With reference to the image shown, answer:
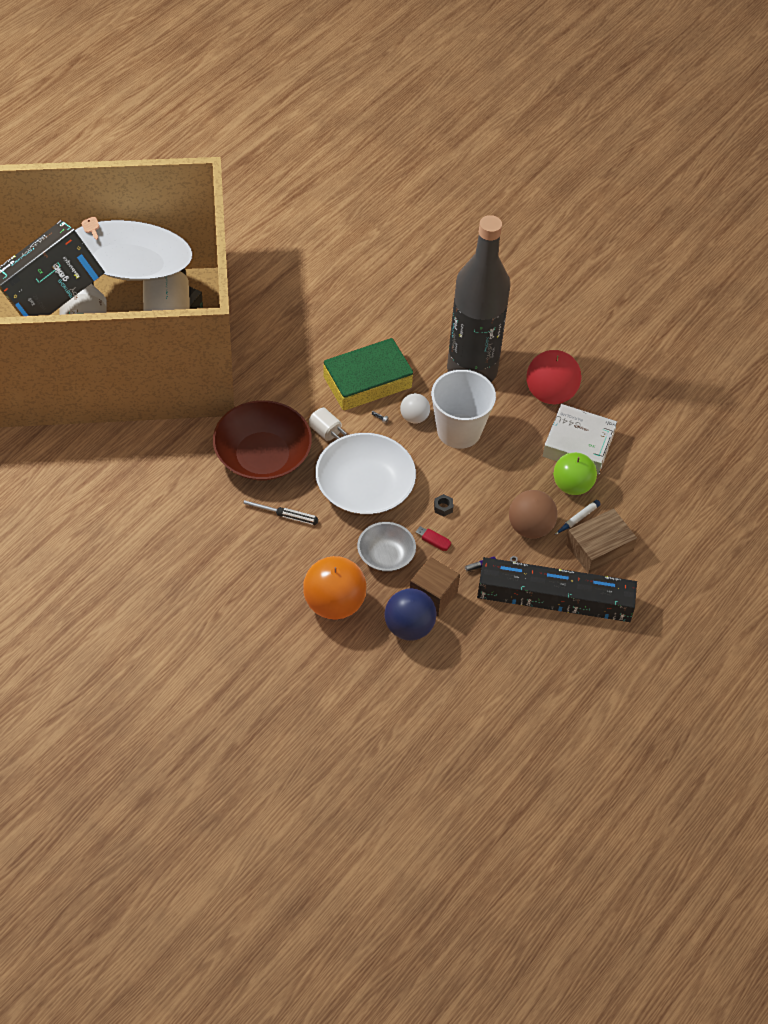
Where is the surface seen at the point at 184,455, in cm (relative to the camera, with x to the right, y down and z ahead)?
(-28.3, -8.0, 239.1)

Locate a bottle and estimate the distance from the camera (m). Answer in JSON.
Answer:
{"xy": [480, 306], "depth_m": 2.337}

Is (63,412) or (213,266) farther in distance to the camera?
(213,266)

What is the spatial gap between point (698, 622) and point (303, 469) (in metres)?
0.587

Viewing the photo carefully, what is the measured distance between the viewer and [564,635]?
2.245 meters

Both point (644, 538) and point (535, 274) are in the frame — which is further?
point (535, 274)

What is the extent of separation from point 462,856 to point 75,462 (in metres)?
0.788

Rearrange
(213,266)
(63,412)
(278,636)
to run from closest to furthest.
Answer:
1. (278,636)
2. (63,412)
3. (213,266)

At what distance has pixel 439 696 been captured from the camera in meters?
2.185

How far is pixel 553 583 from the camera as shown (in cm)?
224.6

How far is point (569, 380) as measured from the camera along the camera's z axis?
7.933 feet

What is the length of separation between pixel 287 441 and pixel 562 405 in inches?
15.72

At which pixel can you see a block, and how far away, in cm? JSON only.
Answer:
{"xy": [601, 540], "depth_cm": 229.3}

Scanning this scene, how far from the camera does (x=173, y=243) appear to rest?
245.6 centimetres

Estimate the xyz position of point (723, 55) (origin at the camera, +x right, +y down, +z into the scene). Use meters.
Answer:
(0.589, -0.792, 2.928)

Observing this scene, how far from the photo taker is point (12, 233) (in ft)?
8.183

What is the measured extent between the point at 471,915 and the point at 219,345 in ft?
2.735

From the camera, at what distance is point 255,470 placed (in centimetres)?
237.5

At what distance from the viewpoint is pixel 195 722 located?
7.054 ft
